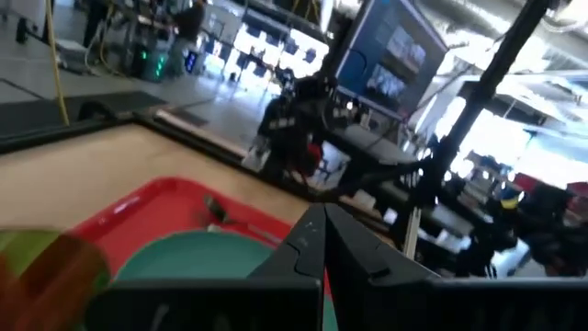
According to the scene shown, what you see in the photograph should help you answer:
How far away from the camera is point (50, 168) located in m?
0.44

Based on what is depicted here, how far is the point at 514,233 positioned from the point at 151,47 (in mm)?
4754

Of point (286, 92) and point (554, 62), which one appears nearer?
point (286, 92)

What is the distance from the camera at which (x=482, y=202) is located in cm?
86.1

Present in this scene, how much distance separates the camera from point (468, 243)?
0.84 metres

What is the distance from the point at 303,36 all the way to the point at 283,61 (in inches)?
19.21

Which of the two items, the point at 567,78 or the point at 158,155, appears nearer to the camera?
the point at 158,155

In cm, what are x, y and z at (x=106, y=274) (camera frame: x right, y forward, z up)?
(-13.0, 20.1, -7.2)

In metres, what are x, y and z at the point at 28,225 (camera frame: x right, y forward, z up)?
(-0.305, 0.334, -0.065)

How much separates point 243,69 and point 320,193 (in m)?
4.41

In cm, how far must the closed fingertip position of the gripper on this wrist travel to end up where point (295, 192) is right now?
65.2

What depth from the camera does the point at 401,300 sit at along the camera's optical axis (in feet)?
0.14

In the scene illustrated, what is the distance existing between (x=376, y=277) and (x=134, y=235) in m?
0.41

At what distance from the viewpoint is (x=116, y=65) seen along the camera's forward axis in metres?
4.08

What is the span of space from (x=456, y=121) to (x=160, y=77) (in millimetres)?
4790

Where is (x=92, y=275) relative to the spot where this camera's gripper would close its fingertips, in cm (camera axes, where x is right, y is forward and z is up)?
(-14.6, 8.6, -5.2)

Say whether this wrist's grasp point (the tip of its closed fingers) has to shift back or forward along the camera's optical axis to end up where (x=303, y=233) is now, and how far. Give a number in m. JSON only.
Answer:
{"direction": "back", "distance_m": 0.030}

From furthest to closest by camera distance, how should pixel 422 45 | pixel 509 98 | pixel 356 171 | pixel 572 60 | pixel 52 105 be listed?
pixel 509 98 > pixel 572 60 > pixel 52 105 > pixel 422 45 > pixel 356 171

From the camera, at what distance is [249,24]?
14.968 ft

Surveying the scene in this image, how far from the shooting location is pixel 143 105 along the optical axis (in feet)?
11.06

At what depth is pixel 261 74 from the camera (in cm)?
479.2

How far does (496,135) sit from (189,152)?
5181 millimetres

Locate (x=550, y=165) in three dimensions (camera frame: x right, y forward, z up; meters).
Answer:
(3.715, 4.289, 0.050)

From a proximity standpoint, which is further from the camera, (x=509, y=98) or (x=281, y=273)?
(x=509, y=98)

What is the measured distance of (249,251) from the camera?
1.321 feet

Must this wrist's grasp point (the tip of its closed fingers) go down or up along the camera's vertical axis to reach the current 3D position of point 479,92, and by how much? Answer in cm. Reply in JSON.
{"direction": "up", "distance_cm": 18.9}

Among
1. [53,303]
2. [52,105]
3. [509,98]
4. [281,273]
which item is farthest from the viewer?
[509,98]
